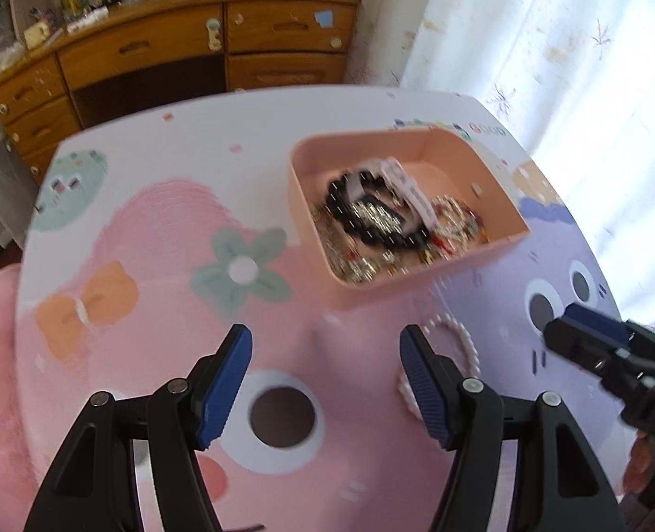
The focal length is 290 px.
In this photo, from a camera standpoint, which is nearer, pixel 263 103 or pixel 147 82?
pixel 263 103

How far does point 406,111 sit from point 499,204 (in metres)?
0.19

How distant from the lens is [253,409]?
0.16m

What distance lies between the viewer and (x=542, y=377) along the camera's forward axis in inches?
7.54

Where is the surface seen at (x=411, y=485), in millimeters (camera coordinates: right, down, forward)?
(56, 150, 147)

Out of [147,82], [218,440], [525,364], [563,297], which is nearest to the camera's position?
[218,440]

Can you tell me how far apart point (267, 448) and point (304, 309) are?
98mm

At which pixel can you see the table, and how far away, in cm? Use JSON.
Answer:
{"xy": [157, 218], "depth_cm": 20.9}

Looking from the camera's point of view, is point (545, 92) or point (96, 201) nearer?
point (96, 201)

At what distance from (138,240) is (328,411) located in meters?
0.19

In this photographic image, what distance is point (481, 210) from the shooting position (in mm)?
246

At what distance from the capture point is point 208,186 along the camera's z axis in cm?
23.1

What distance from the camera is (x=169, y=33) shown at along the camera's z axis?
0.46 metres

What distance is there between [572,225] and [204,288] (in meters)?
0.45

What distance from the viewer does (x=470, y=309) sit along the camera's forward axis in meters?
0.21

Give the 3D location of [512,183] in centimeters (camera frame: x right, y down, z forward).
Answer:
(24.0, -10.4, 30.5)

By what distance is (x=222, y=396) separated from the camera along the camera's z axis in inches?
3.13

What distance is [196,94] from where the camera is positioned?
25.67 inches
